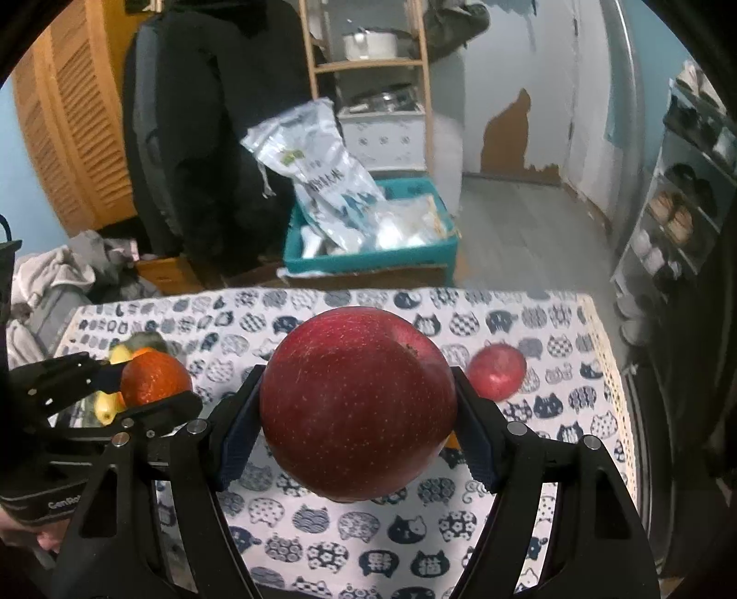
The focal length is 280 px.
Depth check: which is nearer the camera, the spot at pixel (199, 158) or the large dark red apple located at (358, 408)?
the large dark red apple located at (358, 408)

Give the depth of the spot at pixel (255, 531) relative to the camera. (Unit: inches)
8 inches

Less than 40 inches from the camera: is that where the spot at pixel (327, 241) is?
yes

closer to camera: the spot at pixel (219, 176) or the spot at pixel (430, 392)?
the spot at pixel (430, 392)

